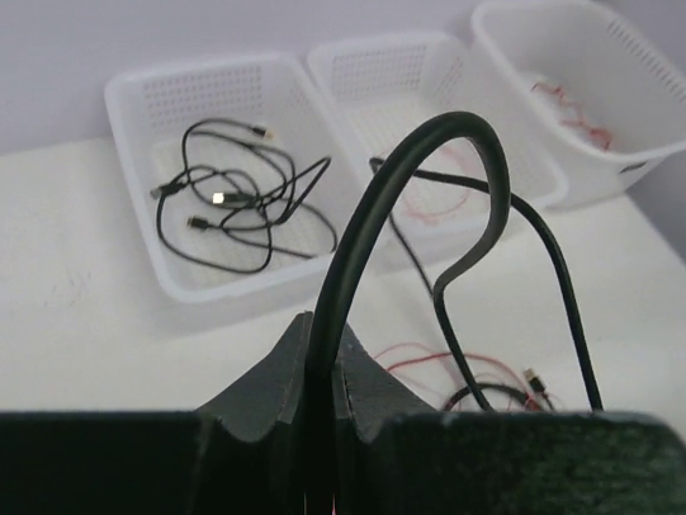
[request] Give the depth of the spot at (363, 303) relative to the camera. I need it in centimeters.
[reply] 63.7cm
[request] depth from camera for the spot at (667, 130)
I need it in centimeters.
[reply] 78.7cm
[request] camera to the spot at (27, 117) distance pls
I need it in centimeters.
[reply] 62.5cm
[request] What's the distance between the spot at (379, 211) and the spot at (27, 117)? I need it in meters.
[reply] 0.686m
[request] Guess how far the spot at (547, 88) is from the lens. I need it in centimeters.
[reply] 93.7cm
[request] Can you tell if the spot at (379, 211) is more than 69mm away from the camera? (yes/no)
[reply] Yes
